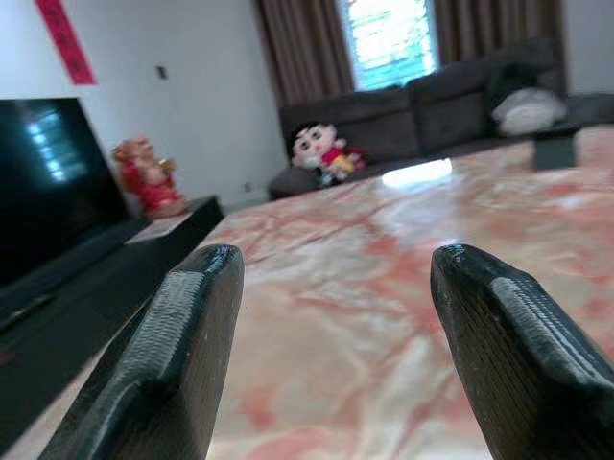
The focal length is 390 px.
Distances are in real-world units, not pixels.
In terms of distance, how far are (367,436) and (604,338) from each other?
7.53 inches

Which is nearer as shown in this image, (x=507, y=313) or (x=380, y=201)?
(x=507, y=313)

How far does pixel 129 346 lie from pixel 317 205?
2.576ft

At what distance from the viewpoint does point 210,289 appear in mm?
71

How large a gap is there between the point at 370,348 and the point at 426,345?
0.161ft

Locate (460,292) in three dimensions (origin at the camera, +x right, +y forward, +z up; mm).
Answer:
(33, 82, -15)

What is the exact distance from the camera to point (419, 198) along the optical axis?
2.300 ft

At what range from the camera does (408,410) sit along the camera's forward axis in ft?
0.90

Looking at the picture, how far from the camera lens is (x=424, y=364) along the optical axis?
0.31m

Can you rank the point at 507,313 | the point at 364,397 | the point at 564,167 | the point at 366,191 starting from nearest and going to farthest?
the point at 507,313, the point at 364,397, the point at 564,167, the point at 366,191

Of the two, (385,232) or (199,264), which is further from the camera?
(385,232)

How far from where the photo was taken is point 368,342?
35.7 centimetres

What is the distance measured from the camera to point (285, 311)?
45.4 centimetres

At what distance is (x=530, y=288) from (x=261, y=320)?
0.41 metres

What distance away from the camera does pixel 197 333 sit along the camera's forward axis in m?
0.06

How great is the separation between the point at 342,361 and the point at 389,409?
0.234 feet

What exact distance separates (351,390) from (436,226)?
0.32 meters

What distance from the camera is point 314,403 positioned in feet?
1.01

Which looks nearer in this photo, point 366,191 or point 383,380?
point 383,380

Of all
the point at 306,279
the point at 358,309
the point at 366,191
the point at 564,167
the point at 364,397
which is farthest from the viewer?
the point at 366,191

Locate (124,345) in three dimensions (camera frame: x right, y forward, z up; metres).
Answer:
(-0.028, 0.059, -0.019)

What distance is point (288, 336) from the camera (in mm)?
405

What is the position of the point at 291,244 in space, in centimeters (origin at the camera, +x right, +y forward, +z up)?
(-2.4, 66.1, -3.5)
